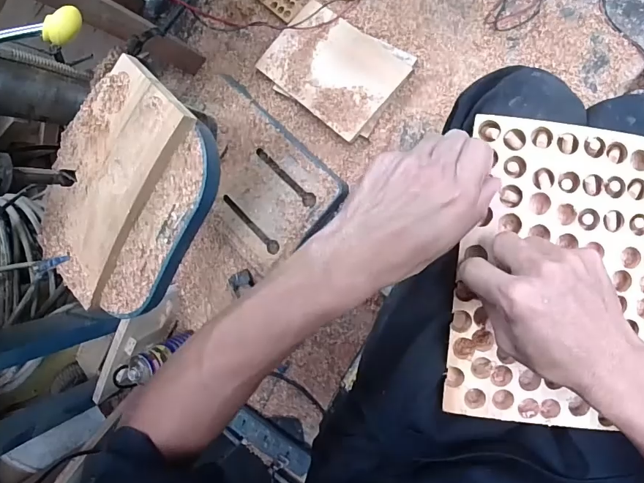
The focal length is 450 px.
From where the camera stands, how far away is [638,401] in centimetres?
21.0

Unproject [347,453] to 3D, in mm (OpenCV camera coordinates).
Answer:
(14, 183, 364)

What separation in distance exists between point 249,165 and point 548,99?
630mm

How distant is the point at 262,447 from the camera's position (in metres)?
0.880

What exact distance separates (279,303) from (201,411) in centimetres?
9.8

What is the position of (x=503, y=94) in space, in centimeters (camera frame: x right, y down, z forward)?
(14.5, -12.8, 34.6)

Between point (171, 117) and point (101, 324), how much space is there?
1.670ft

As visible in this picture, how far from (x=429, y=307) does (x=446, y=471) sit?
13.8 centimetres

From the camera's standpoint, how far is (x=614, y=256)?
11.01 inches

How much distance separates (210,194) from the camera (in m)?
0.468

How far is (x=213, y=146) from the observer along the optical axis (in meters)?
0.466

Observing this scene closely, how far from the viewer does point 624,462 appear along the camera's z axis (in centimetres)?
28.1

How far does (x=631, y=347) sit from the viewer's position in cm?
21.9

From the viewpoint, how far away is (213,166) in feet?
1.510

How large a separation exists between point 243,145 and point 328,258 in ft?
2.051

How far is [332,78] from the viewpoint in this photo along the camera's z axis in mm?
805

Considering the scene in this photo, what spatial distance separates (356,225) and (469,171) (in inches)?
3.13

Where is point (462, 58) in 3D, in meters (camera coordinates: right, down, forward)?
(0.239, -0.349, 0.769)
